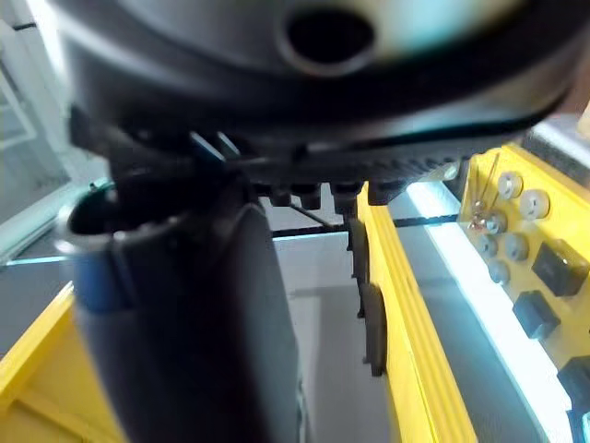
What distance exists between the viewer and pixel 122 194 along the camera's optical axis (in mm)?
51

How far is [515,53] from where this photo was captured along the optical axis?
0.046 metres

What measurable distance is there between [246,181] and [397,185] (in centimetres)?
5.3

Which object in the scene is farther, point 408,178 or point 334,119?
point 408,178

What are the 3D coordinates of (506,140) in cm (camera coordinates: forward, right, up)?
(6.1, 4.5, 1.9)

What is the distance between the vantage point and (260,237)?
0.063 meters

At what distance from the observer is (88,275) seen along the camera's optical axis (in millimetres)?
44

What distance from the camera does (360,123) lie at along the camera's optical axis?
1.96 inches

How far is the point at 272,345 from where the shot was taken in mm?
65

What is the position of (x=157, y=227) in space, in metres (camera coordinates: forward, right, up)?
(0.044, -0.023, 0.000)

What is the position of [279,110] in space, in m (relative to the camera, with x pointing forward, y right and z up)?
(0.048, -0.004, 0.020)

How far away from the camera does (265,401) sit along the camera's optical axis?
0.207 feet

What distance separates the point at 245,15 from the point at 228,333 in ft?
0.175

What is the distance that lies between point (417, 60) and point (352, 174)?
24 mm

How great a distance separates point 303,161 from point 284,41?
0.020 metres

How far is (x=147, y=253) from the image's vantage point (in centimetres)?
4.3

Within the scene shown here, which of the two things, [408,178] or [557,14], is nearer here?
[557,14]

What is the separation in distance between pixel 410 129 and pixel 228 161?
0.116ft

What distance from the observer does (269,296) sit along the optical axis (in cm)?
6.4
